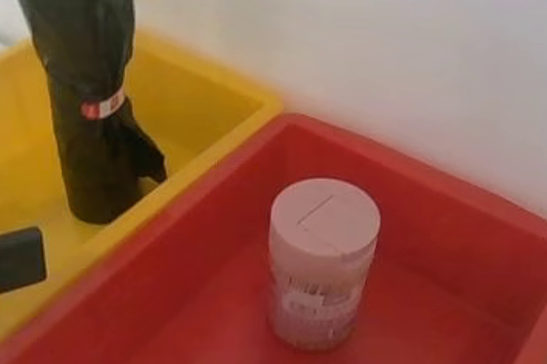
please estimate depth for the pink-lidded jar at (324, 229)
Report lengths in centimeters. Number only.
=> 26.9
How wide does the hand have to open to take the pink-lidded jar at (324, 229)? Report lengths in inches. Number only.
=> 1.8
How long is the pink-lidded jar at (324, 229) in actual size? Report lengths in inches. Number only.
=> 3.5
